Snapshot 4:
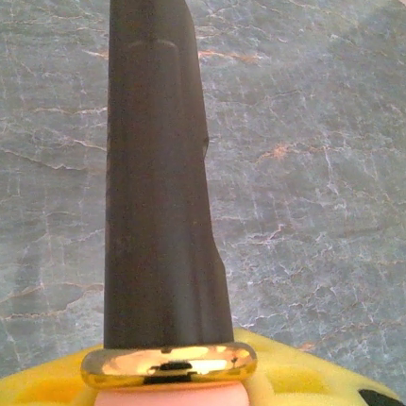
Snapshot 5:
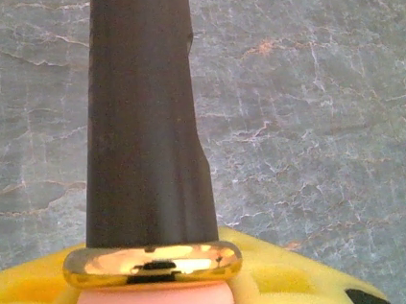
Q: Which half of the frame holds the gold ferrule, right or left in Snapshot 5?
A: left
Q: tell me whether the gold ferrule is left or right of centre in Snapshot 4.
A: left
